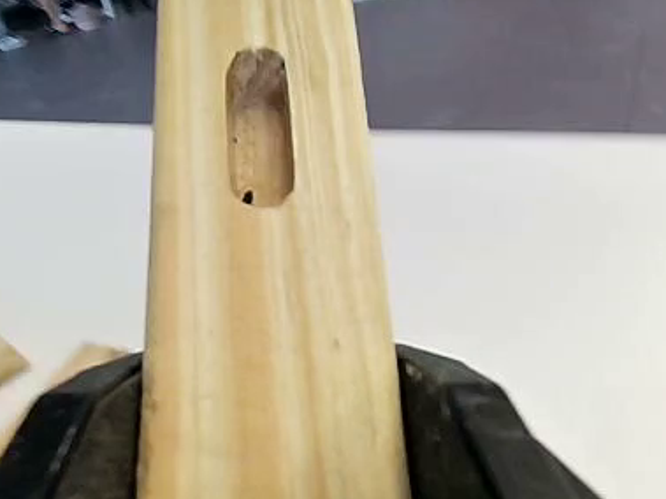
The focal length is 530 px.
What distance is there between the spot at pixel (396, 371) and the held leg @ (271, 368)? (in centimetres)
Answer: 1.9 centimetres
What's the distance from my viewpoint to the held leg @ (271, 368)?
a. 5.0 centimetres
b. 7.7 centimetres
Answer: b.
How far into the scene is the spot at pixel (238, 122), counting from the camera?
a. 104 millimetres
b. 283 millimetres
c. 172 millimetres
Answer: a.
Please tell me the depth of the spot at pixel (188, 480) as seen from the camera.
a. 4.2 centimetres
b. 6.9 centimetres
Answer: b.
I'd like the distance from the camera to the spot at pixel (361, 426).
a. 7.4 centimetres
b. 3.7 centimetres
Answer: a.
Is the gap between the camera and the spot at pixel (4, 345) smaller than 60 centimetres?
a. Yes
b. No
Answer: a.
